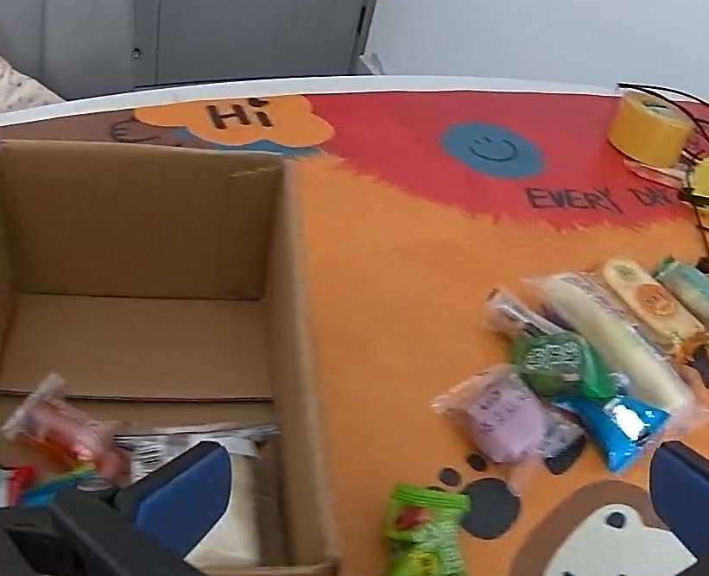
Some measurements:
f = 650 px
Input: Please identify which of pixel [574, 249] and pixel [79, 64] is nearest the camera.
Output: Pixel [574, 249] is nearer the lens.
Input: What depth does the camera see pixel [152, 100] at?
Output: Looks like 53cm.
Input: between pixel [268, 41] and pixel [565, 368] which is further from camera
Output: Pixel [268, 41], it's more distant.
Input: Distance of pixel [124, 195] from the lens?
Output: 30cm from the camera.
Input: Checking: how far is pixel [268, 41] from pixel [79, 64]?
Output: Close to 126cm.
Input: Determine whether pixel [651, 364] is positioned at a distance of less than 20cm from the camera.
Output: No.
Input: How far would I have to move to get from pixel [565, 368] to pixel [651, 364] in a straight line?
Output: ~6cm
